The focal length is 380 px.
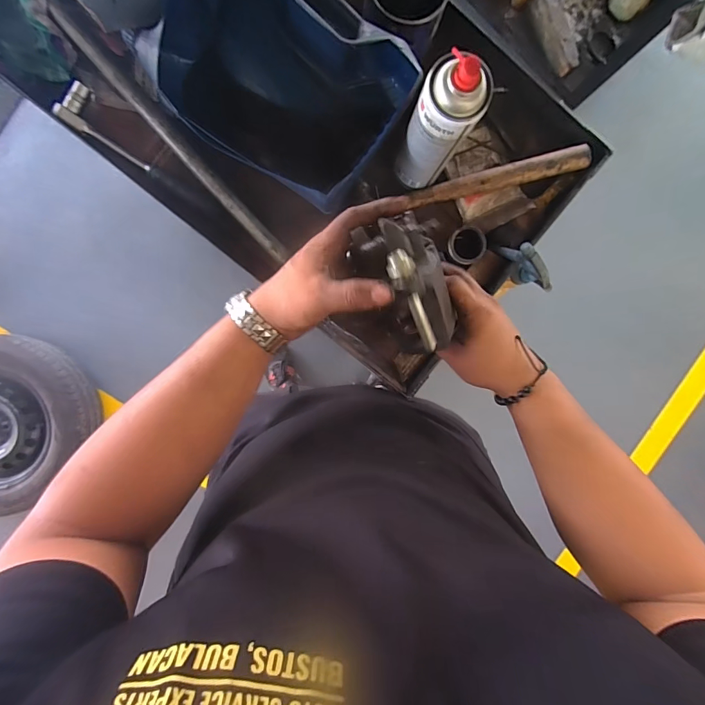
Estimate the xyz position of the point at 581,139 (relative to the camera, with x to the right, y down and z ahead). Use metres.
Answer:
(0.323, -0.299, 0.535)

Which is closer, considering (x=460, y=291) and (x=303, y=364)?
(x=460, y=291)

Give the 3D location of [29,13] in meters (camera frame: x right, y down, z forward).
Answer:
(-0.389, -0.407, 0.458)

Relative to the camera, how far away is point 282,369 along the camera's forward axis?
4.254 ft

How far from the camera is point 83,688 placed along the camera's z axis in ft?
0.509

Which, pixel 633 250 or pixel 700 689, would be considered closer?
pixel 700 689

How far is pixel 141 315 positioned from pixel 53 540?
1.474m

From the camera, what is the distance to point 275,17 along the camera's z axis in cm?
49.7

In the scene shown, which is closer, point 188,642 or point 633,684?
point 188,642

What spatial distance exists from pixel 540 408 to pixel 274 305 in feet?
0.855

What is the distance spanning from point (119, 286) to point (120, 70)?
117.6 cm

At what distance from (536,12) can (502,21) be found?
101 millimetres

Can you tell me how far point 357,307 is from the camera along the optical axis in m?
0.290

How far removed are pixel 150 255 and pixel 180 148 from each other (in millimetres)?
1135

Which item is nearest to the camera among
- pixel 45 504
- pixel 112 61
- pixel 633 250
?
pixel 45 504

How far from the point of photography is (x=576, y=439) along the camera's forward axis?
0.349 meters

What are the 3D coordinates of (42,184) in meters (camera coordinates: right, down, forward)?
(-1.048, -0.566, 1.285)

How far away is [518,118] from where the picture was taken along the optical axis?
1.820 ft

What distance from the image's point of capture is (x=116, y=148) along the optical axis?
0.508m

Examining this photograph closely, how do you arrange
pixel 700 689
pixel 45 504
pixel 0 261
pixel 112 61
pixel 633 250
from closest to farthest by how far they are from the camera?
1. pixel 700 689
2. pixel 45 504
3. pixel 112 61
4. pixel 0 261
5. pixel 633 250

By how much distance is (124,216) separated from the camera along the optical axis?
1384 millimetres

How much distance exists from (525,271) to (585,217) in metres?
1.393

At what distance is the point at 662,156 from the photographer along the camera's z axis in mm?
1388
